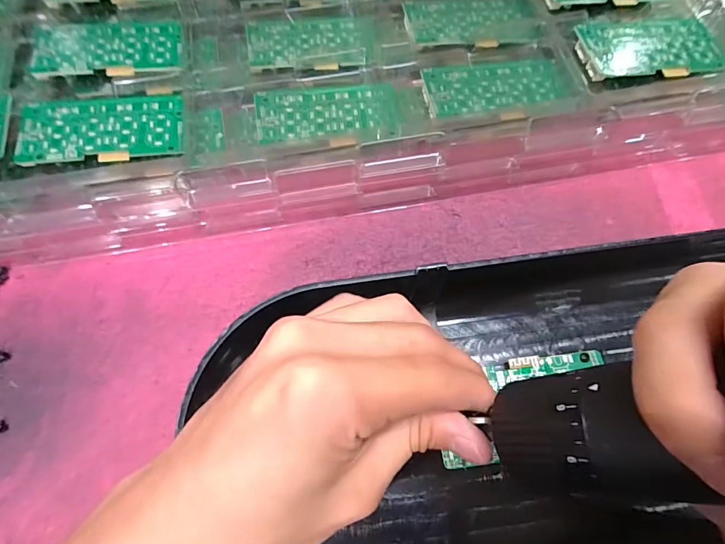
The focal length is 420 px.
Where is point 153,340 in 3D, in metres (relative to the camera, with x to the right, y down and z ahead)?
(-0.121, 0.040, 0.242)

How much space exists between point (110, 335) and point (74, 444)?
5.9 cm

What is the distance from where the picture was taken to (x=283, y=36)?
1.005 ft

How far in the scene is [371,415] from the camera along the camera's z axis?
123mm

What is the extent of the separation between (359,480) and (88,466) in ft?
0.552

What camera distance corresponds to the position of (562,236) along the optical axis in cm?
26.7

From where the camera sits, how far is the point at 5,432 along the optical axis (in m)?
0.222

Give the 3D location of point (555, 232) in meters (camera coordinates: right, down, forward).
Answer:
(0.121, -0.024, 0.269)

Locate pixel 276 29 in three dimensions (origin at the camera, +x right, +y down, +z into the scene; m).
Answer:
(-0.062, -0.175, 0.309)

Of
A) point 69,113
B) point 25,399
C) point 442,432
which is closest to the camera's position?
point 442,432

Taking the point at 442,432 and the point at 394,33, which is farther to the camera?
the point at 394,33

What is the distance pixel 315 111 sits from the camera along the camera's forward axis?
27.9 centimetres

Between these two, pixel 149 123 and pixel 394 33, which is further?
pixel 394 33

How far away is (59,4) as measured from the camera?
298mm

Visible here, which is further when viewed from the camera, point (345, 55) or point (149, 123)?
point (345, 55)

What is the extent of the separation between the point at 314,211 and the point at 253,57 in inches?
4.69

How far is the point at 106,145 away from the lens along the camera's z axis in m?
0.250

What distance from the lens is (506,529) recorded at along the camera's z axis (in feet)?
0.674

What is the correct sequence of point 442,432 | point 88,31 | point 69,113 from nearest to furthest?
1. point 442,432
2. point 69,113
3. point 88,31

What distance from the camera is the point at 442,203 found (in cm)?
27.8

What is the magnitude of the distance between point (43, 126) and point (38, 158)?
22 mm

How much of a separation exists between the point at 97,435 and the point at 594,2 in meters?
0.416

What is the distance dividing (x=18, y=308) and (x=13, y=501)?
0.107 m
